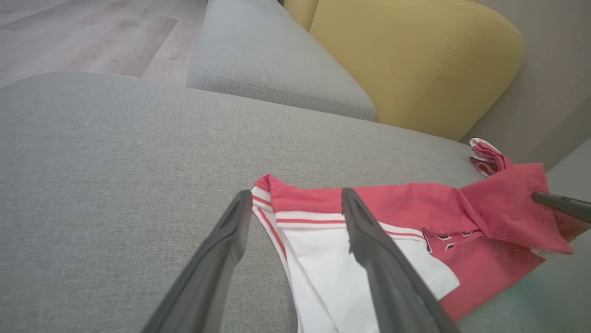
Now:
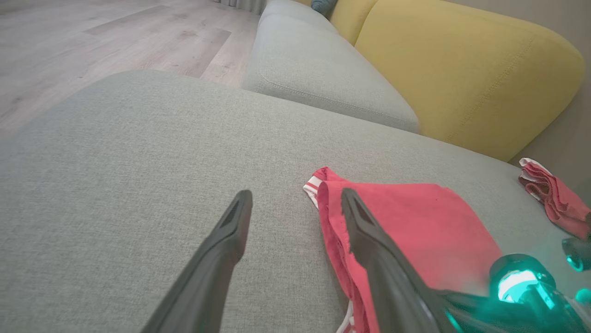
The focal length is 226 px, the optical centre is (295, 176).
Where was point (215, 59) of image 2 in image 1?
[160, 51]
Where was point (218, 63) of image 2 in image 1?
[164, 55]
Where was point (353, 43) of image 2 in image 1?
[308, 28]
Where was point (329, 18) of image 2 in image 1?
[282, 2]
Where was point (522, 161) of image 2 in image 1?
[472, 141]
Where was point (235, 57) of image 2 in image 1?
[184, 47]
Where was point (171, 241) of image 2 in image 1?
[75, 293]
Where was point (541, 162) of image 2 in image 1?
[489, 140]
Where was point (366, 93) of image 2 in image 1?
[321, 81]
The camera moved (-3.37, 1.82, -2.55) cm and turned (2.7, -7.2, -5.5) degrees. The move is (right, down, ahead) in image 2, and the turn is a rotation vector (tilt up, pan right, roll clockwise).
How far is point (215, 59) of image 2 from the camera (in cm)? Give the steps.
Same point in image 1: (160, 51)
Lens distortion: small
With the camera's turn undone = (160, 51) rotated by (-2.7, 7.2, 5.5) degrees = (209, 61)
Disparity in x = 209 - 215 = -6 px, too small to triangulate
Depth by eye: about 147.3 cm
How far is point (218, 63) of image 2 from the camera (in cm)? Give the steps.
Same point in image 1: (164, 55)
Lens distortion: small
With the camera's turn undone = (164, 55) rotated by (-2.7, 7.2, 5.5) degrees = (212, 65)
Disparity in x = 212 - 218 = -6 px, too small to triangulate
Depth by eye: about 144.2 cm
